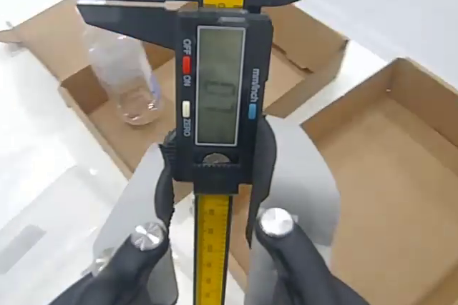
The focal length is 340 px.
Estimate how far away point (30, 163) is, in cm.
46.8
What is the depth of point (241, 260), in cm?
37.3
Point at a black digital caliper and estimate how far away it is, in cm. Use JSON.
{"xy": [219, 43], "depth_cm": 10.4}
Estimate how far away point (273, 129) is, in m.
0.108
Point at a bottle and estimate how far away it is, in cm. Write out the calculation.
Location: (117, 58)
Opposite edges: (100, 82), (148, 62)
Span in pixels = √((148 − 100)² + (82 − 62)²) = 52 px
Physical span ≈ 6.0 cm
Depth = focal length × physical span ÷ span in pixels = 340 × 6.0 ÷ 52 = 39.2 cm
